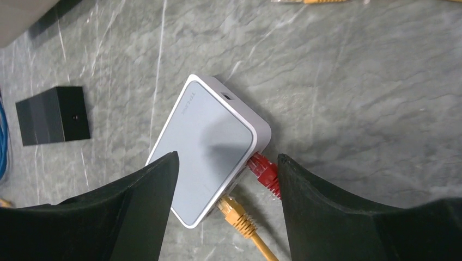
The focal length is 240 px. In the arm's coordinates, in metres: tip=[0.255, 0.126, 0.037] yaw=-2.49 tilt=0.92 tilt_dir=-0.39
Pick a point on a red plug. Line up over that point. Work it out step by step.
Red plug: pixel (262, 167)
Going straight down, the gripper lands at: (227, 158)
Error right in the image ~ 0.021 m
Error up in the image ~ -0.004 m
Image right, in the arm's axes = (cos(yaw), sin(yaw)) = (cos(-2.49), sin(-2.49)) = (-0.795, -0.606)
Image up, in the arm's axes = (-sin(yaw), cos(yaw)) = (0.606, -0.795)
Move = error right * image right + error up * image up = 0.021 * (-0.795, -0.606) + (-0.004) * (0.606, -0.795) = (-0.019, -0.010) m
New position = tip + move = (0.255, 0.126) + (-0.019, -0.010) = (0.236, 0.116) m
Distance to move = sqrt((-0.019)**2 + (-0.010)**2) = 0.021 m
Lined up to begin with (within 0.02 m)? 0.021 >= 0.02, so no
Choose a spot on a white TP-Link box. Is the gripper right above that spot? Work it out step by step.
White TP-Link box: pixel (216, 131)
Going straight down, the gripper lands at: (227, 158)
Error right in the image ~ -0.009 m
Error up in the image ~ 0.017 m
Image right, in the arm's axes = (cos(yaw), sin(yaw)) = (cos(-2.49), sin(-2.49)) = (-0.795, -0.606)
Image up, in the arm's axes = (-sin(yaw), cos(yaw)) = (0.606, -0.795)
Move = error right * image right + error up * image up = -0.009 * (-0.795, -0.606) + 0.017 * (0.606, -0.795) = (0.017, -0.008) m
New position = tip + move = (0.255, 0.126) + (0.017, -0.008) = (0.272, 0.118) m
Distance to move = sqrt(0.017**2 + (-0.008)**2) = 0.019 m
Lined up (within 0.02 m)? 0.019 < 0.02, so yes
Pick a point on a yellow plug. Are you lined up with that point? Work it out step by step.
Yellow plug: pixel (236, 217)
Going straight down, the gripper lands at: (227, 158)
Error right in the image ~ -0.001 m
Error up in the image ~ -0.044 m
Image right, in the arm's axes = (cos(yaw), sin(yaw)) = (cos(-2.49), sin(-2.49)) = (-0.795, -0.606)
Image up, in the arm's axes = (-sin(yaw), cos(yaw)) = (0.606, -0.795)
Move = error right * image right + error up * image up = -0.001 * (-0.795, -0.606) + (-0.044) * (0.606, -0.795) = (-0.026, 0.036) m
New position = tip + move = (0.255, 0.126) + (-0.026, 0.036) = (0.229, 0.162) m
Distance to move = sqrt((-0.026)**2 + 0.036**2) = 0.044 m
Lined up (within 0.02 m)? 0.044 >= 0.02, so no
